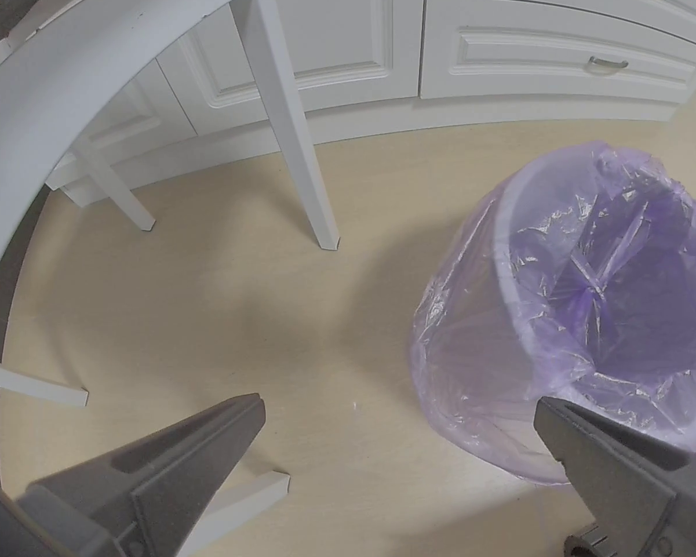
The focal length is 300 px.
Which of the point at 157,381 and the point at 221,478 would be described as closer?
the point at 221,478

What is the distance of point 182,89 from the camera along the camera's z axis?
40.1 centimetres

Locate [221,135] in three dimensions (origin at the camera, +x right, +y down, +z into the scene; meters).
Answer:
(-0.240, -0.255, 0.505)

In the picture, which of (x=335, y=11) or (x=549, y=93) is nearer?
(x=335, y=11)

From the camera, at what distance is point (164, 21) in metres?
0.089

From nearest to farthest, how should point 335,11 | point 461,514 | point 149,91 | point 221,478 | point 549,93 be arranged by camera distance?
point 221,478 → point 461,514 → point 335,11 → point 149,91 → point 549,93

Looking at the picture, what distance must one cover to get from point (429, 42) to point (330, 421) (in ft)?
1.826

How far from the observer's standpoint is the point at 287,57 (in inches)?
8.15

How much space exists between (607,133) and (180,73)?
2.882ft

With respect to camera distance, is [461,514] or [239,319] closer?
[461,514]

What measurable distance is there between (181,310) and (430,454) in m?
0.409

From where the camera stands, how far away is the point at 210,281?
463mm

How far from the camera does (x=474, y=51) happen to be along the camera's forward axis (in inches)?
14.96

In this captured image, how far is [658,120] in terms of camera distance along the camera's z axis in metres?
0.484

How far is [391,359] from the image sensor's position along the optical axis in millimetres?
378

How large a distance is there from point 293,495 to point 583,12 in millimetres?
836

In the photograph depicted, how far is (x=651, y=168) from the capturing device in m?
0.157

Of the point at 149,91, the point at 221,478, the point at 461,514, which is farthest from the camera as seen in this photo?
the point at 149,91

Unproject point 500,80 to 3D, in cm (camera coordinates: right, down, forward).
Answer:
(26.6, -35.8, 42.7)

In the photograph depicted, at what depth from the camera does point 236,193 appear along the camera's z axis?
53.2cm

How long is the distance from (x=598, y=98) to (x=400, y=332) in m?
0.674

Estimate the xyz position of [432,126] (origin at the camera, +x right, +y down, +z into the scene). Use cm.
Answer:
(16.2, -30.3, 53.6)

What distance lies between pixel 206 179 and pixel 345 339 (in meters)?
0.424
